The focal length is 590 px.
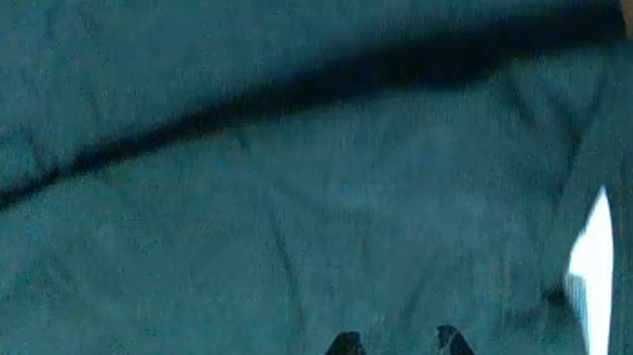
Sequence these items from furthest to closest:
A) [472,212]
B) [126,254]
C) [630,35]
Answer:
[126,254] > [472,212] > [630,35]

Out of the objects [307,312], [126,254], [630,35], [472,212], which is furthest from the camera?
[126,254]

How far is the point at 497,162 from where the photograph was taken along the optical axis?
227 mm

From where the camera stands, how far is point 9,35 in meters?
0.339

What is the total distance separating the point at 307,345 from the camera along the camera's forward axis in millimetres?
289

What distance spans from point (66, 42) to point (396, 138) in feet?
0.622

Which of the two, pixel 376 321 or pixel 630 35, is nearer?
pixel 630 35

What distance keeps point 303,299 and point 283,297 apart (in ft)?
0.036

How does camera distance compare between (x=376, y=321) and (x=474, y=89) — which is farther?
(x=376, y=321)

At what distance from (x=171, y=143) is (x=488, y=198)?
0.529 ft

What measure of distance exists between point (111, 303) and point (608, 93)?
0.904 feet

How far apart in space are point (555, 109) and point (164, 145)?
7.53 inches

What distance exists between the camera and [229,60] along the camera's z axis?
0.930ft

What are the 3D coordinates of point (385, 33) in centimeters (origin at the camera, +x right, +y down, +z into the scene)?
(2.9, -6.1, 24.5)

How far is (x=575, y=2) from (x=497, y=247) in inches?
4.00

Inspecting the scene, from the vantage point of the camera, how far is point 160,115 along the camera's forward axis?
30.7 cm

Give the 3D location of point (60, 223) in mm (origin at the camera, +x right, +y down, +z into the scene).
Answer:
(-139, 25, 345)

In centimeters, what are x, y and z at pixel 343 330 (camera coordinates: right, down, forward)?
(1.4, 7.1, 27.7)

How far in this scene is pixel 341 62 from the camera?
0.845ft

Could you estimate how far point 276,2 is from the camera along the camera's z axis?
266 millimetres

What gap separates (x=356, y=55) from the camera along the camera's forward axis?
254mm

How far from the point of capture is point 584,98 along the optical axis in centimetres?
21.4

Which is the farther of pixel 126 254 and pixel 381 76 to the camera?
pixel 126 254
